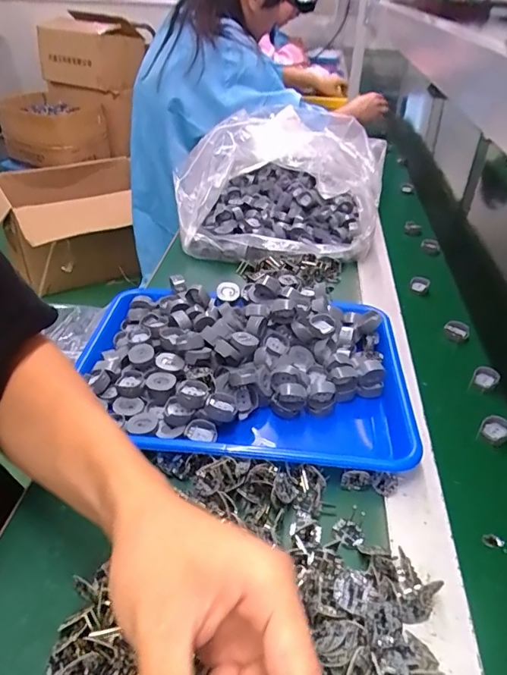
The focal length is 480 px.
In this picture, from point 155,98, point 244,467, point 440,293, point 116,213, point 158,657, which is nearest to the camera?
point 158,657

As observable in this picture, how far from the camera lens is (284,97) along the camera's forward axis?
39.89 inches

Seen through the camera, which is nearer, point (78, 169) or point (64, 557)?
point (64, 557)

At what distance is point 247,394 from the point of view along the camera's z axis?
46.1 cm

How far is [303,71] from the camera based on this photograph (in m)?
1.534

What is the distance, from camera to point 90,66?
2.153 m

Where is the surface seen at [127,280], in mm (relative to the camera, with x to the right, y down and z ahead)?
(-513, -232, 1951)

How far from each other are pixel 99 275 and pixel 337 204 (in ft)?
4.786

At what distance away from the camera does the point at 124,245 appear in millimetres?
1893

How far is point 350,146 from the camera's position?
0.776 m

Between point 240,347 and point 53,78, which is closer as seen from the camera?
point 240,347

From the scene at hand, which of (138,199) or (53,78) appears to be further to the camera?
(53,78)

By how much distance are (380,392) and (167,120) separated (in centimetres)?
89.6

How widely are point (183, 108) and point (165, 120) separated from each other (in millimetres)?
69

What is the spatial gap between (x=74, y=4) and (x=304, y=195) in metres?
2.192

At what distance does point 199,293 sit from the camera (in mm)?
533

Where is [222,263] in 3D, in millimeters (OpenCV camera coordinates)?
(-45, -109, 705)

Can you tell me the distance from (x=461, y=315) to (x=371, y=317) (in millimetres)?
158

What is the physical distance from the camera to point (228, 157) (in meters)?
0.779

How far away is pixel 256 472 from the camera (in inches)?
15.41

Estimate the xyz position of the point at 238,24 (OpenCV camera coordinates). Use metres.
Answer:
(-0.031, -0.663, 1.018)

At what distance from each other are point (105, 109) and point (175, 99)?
1.364 meters

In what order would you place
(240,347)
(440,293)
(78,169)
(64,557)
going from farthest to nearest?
(78,169) > (440,293) > (240,347) > (64,557)
